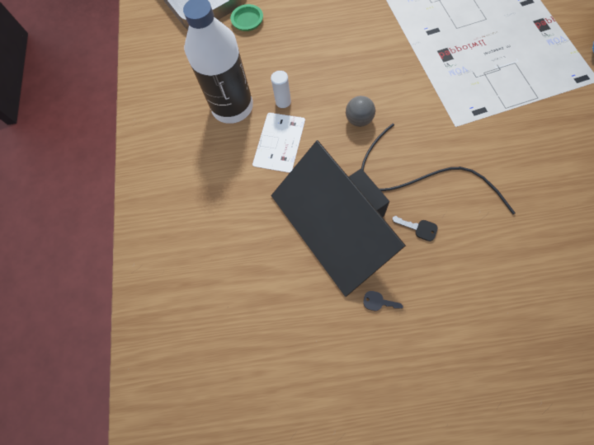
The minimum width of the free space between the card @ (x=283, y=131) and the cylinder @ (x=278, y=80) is 1.1 cm.
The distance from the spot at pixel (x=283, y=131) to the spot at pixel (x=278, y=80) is 6.8 cm.
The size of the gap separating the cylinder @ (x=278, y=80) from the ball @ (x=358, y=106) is 8.0 cm.
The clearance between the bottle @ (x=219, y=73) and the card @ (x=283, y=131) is 2.5 cm.
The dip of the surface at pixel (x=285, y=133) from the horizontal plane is 0°.
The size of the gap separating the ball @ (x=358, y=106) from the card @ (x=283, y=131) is 5.8 cm.
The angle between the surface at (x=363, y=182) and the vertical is 90°.
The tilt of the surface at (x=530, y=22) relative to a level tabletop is 0°.
